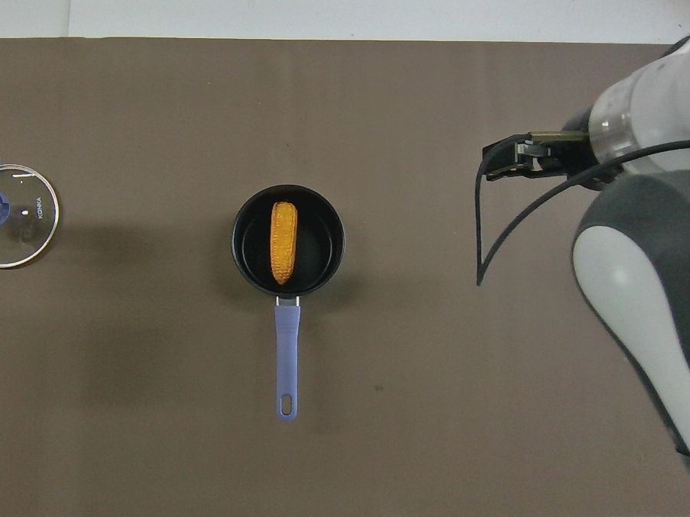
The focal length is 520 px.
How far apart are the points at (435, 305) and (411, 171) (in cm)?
23.0
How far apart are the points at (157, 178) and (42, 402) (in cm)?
40.3
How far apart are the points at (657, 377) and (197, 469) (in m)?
0.70
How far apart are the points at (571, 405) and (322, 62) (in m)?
0.71
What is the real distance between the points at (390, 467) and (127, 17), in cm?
88.9
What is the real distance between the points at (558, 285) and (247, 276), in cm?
52.1
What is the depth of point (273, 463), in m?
0.83
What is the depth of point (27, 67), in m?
0.92
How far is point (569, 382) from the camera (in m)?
0.85
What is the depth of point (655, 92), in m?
0.35
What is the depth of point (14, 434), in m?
0.82
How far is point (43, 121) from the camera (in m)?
0.90
